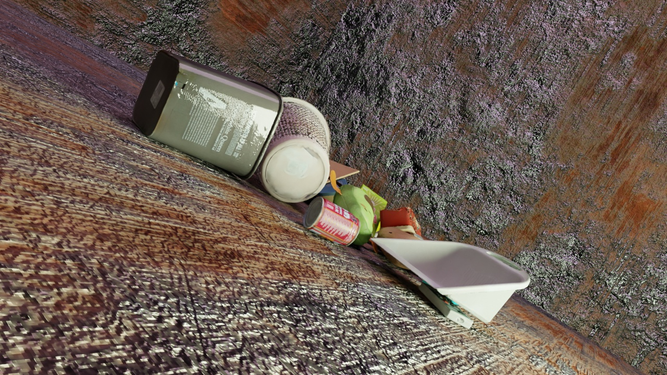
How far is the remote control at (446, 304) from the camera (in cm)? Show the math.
Edge pixels: (418, 287), (471, 326)
True size across the line of sight ≈ 12.5 cm
Apparent size = sqrt((471 - 418)^2 + (326 - 287)^2) = 66 px
Focal length ≈ 480 px
Distance from the camera = focal length * true size / apparent size = 480 * 12.5 / 66 = 90.9 cm
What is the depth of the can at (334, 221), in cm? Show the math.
Edge pixels: (306, 209), (357, 235)
True size across the line of sight ≈ 10.9 cm
Apparent size = sqrt((357 - 306)^2 + (235 - 209)^2) = 57 px
Distance from the camera = focal length * true size / apparent size = 480 * 10.9 / 57 = 91.8 cm
